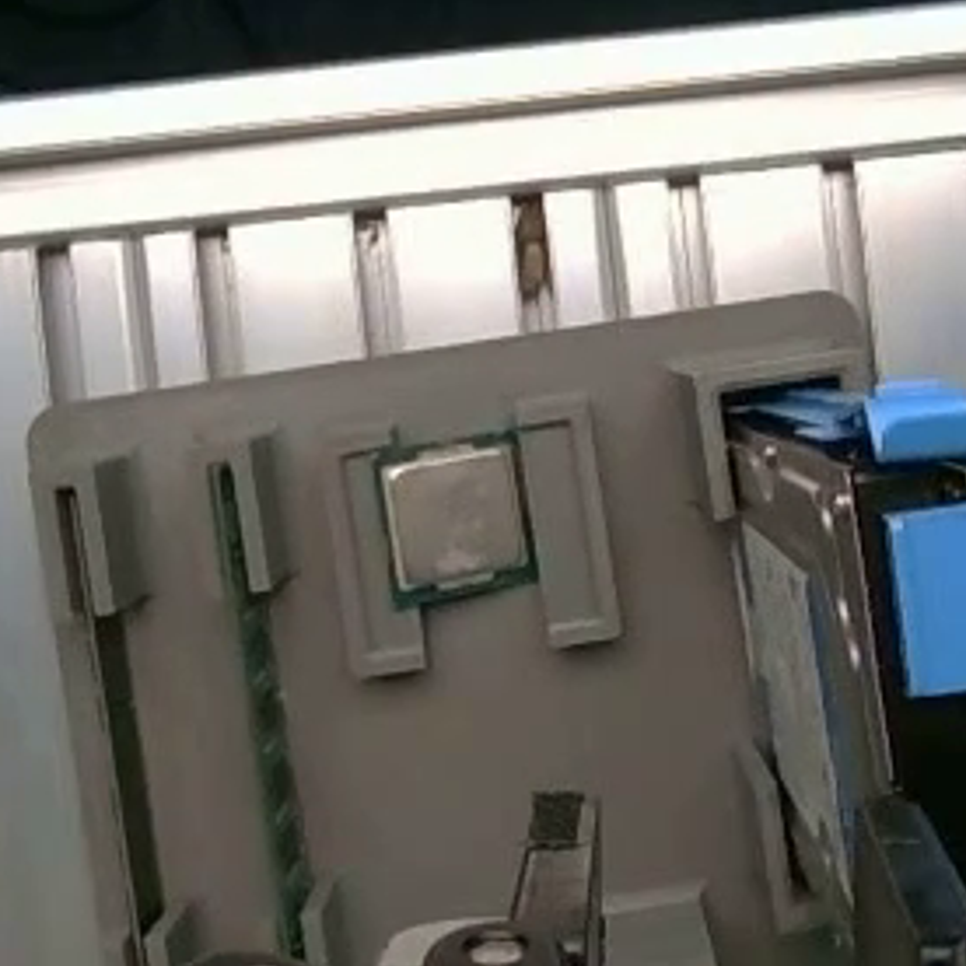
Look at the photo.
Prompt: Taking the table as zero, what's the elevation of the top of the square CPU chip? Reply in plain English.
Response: Measured up from the table, the highest point of the square CPU chip is at 2.0 cm.

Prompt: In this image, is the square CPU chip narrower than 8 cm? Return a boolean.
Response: true

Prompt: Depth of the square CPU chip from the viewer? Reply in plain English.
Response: Along the camera's viewing axis, the square CPU chip is 33.2 cm out.

